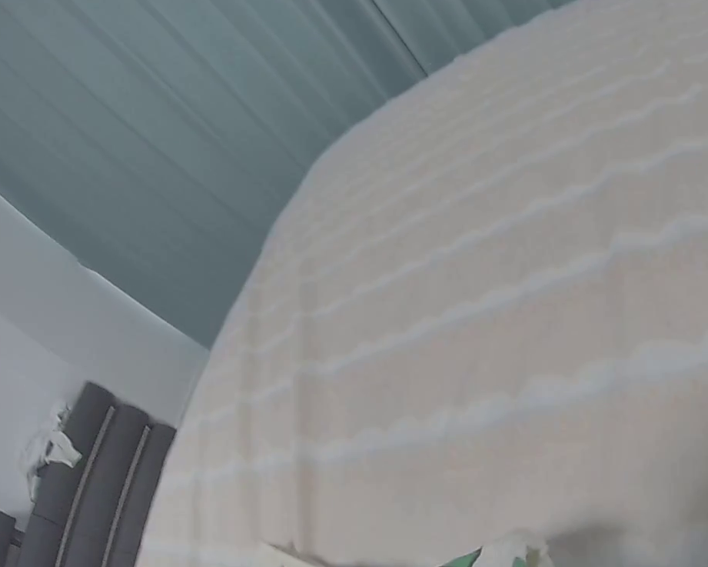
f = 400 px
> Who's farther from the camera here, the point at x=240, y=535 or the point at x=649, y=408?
the point at x=240, y=535
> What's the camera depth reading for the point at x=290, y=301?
19.7 inches
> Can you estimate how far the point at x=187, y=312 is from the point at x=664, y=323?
86.4 inches
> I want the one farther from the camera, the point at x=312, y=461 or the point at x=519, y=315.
the point at x=312, y=461
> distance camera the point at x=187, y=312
82.4 inches
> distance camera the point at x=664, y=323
5.3 inches
